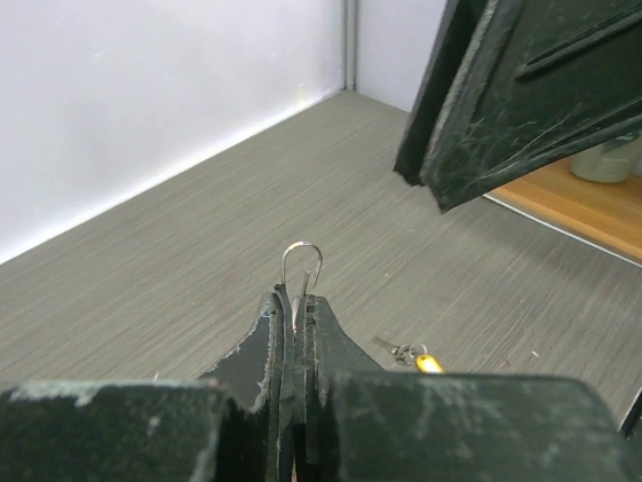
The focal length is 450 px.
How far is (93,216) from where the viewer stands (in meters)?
0.69

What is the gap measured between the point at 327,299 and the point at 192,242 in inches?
8.75

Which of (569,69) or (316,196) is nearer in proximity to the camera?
(569,69)

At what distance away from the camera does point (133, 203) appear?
0.71 m

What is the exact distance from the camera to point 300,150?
0.81 meters

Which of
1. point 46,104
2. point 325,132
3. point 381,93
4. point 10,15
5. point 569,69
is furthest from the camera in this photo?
point 381,93

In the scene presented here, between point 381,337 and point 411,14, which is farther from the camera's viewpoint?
point 411,14

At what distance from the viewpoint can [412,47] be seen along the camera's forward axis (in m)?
0.86

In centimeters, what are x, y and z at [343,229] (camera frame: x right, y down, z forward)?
(3.3, -1.6, 65.1)

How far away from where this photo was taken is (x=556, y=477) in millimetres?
30

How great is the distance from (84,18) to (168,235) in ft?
1.01

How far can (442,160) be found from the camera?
0.377 feet

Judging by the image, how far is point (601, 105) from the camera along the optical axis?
11.1cm

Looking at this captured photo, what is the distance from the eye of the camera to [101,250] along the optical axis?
2.088 feet

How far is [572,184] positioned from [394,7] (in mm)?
455

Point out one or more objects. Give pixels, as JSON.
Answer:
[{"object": "thin silver wire keyring", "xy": [302, 246]}]

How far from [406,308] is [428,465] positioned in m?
0.53

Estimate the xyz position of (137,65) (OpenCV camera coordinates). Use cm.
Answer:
(-27.3, -26.1, 66.3)
